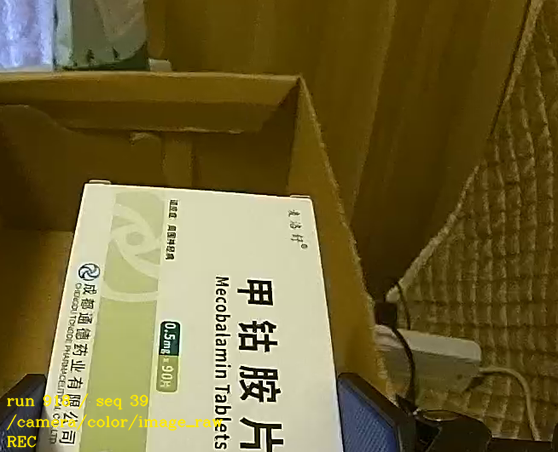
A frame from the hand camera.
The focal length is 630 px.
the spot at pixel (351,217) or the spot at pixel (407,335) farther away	the spot at pixel (351,217)
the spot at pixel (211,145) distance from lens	0.408 metres
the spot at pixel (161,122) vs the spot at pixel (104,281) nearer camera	the spot at pixel (104,281)
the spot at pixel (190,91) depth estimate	0.382 metres
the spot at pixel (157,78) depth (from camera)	0.376 metres
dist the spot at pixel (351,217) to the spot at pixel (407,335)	0.210 metres
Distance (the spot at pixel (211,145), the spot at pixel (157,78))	0.058 metres
